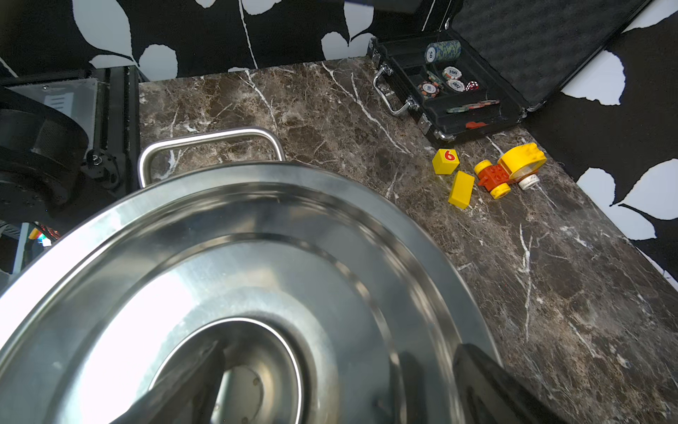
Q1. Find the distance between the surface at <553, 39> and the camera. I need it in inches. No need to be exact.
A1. roughly 15 in

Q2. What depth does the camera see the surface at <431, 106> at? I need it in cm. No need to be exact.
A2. roughly 43 cm

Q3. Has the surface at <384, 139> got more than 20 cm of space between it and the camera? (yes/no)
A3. yes

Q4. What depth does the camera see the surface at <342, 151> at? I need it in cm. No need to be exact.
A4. roughly 40 cm

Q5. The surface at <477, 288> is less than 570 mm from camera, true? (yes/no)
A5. yes

